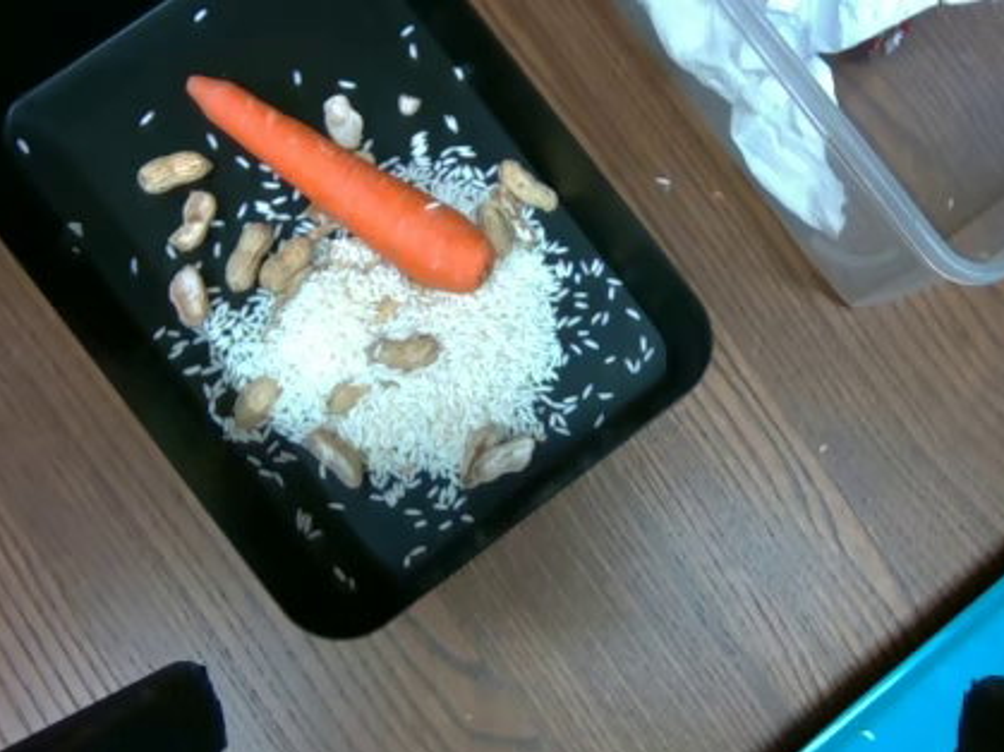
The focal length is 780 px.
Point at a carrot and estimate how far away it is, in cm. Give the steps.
Pixel: (422, 235)
Edges: (213, 79), (483, 281)
Size in pixels = √((483 - 213)² + (281 - 79)²) = 337 px
True size ≈ 13.0 cm
Depth = focal length · true size / size in pixels = 780 · 13.0 / 337 = 30.1 cm
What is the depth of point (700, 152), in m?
0.332
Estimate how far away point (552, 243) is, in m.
0.320
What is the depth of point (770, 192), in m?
0.324
